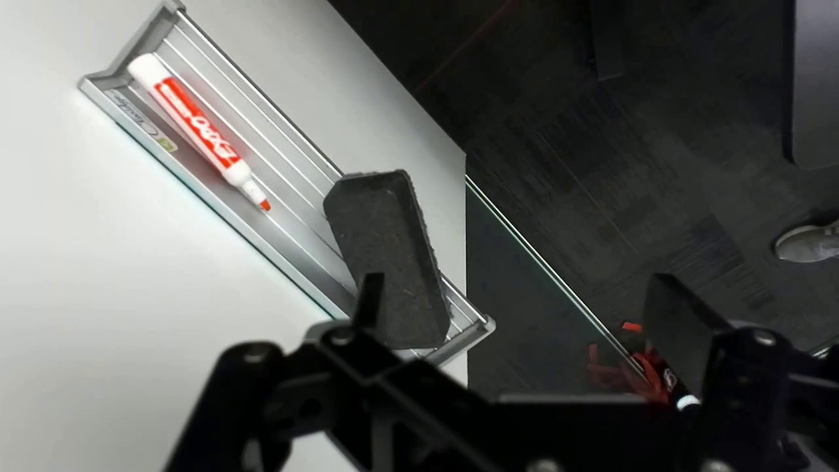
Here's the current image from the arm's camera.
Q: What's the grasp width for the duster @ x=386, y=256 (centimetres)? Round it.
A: 6
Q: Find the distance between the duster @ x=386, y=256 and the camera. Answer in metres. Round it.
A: 0.31
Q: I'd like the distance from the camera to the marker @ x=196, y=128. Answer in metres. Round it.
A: 0.30
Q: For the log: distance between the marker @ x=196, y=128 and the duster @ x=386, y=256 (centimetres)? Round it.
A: 14
